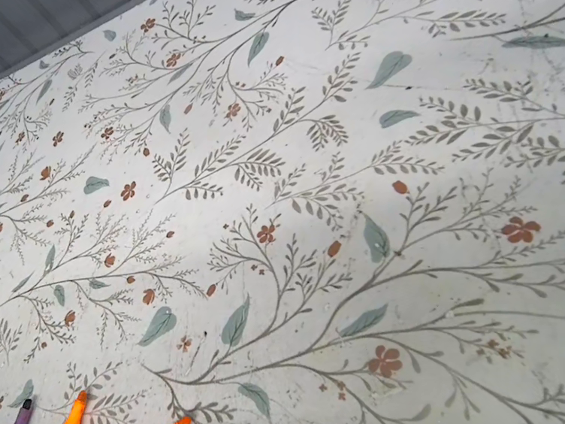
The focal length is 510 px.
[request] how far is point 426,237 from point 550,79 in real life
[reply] 10.5 centimetres
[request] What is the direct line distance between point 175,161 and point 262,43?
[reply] 11.6 centimetres
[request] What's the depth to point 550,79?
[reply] 31.7 centimetres
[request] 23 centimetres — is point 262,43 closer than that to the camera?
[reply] no
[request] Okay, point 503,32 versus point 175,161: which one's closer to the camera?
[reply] point 503,32
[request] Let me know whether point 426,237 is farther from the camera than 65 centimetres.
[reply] no
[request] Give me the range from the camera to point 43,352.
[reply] 37.1 centimetres
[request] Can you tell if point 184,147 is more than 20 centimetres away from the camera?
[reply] yes
